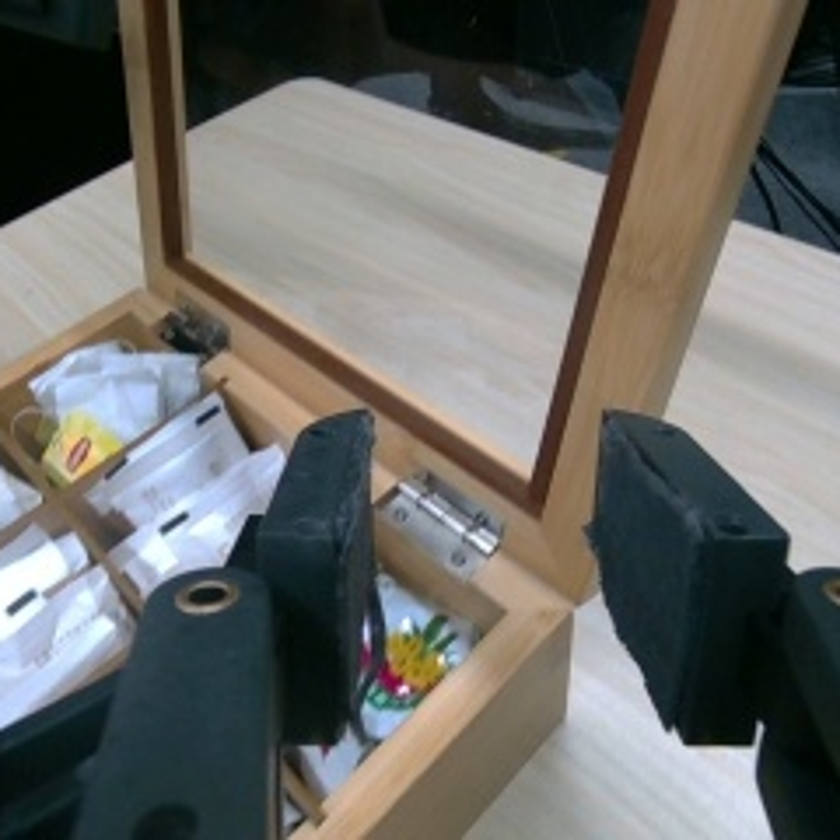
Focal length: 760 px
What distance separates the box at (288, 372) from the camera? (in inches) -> It's roughly 10.4 inches from the lens.
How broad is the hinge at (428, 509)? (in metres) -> 0.018 metres, roughly.
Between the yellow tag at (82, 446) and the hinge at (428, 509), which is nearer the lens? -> The hinge, it seems.
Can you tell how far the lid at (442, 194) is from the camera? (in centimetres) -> It's about 20.2 centimetres away.
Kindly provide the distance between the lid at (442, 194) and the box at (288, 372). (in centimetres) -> Best guess: 9.2 centimetres.
